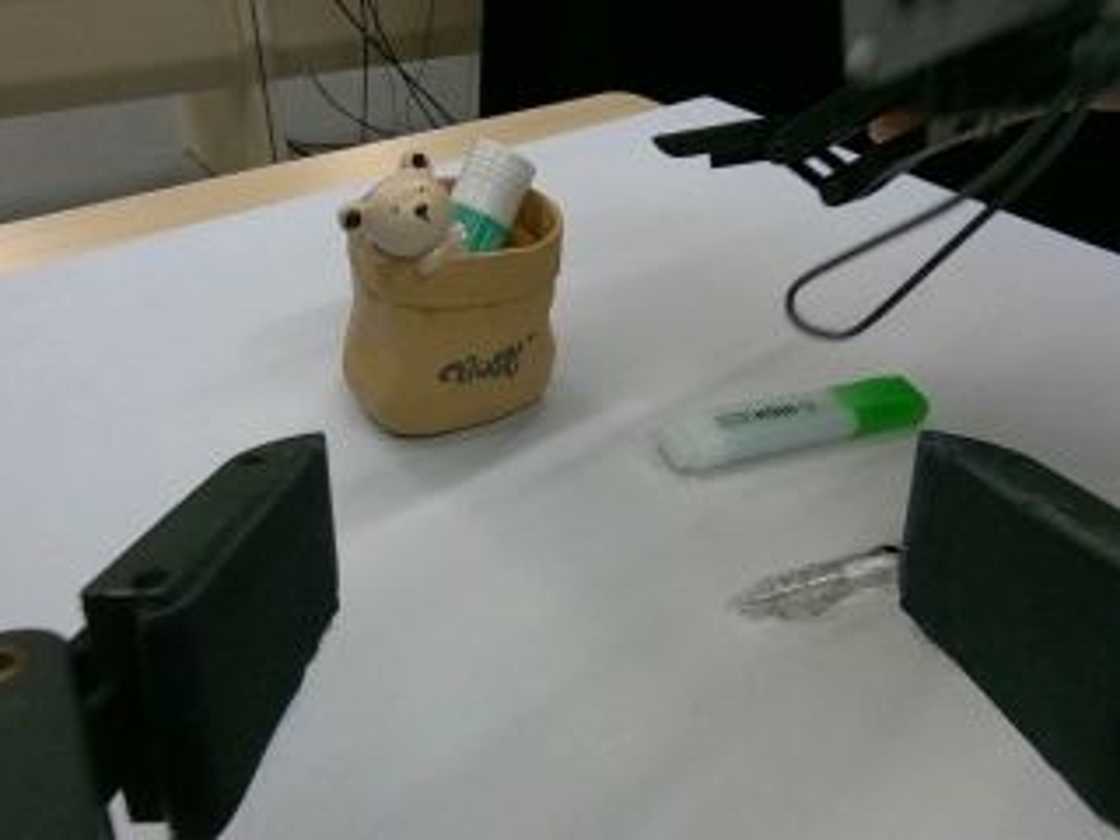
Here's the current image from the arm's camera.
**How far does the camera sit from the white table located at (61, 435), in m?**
Roughly 0.279 meters.

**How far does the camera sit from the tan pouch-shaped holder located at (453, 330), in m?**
Roughly 0.265 meters.

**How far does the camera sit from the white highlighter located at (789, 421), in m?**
Roughly 0.301 meters.

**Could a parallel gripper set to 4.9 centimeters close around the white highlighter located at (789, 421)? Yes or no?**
yes

